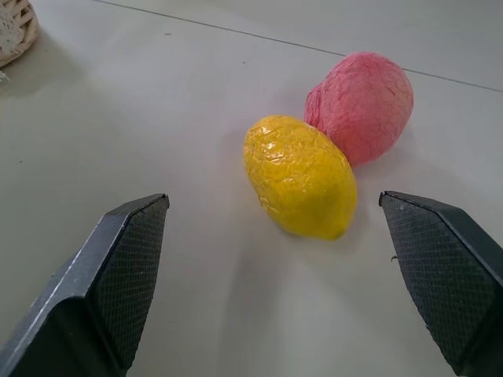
Please work out how wide the lemon-like fruit at 301,177 is. I need it in m. Number only.

0.04

Let me know the length of the lemon-like fruit at 301,177. I need it in m. Number only.

0.07

I'd like to know the distance between the basket at 28,31 and the lemon-like fruit at 301,177. I need it in m. Number only.

0.26

